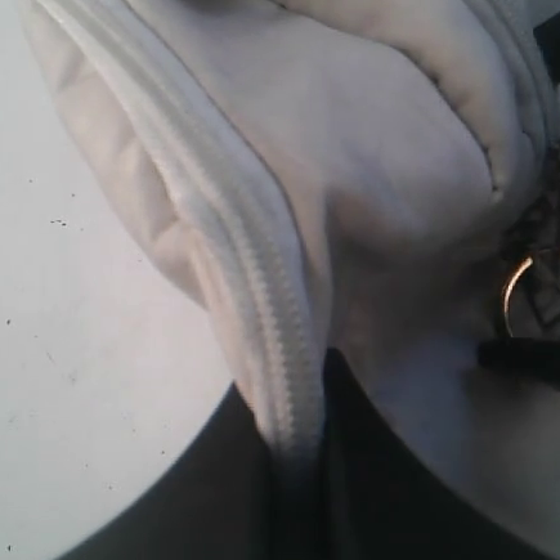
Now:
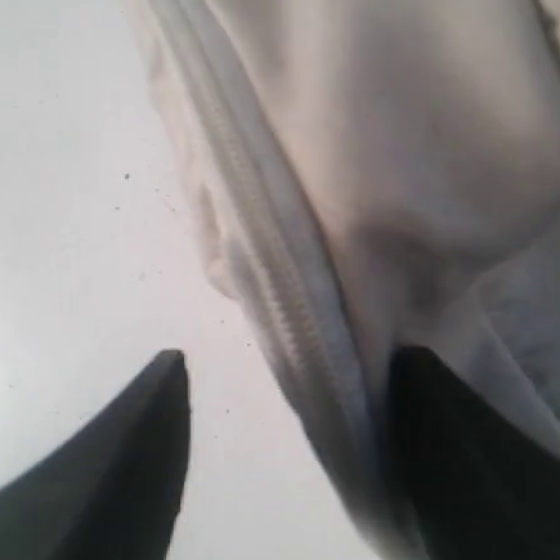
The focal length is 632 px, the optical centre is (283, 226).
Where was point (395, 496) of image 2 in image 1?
on the gripper
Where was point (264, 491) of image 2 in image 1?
out of view
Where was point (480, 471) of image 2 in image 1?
on the gripper
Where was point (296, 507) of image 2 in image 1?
out of view
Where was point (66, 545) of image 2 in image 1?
on the gripper
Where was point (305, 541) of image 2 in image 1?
out of view
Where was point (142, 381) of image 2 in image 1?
on the gripper
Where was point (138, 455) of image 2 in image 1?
on the gripper
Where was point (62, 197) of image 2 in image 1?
out of view
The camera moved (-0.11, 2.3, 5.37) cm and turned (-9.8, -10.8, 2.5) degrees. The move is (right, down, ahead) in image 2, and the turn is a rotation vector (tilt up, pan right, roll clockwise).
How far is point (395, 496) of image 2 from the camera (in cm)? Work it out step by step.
Same point in image 1: it moves with the camera, so can't triangulate
Depth ≈ 10.9 cm
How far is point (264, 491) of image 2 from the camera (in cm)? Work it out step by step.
Same point in image 1: out of view, so can't triangulate
Depth ≈ 26.8 cm
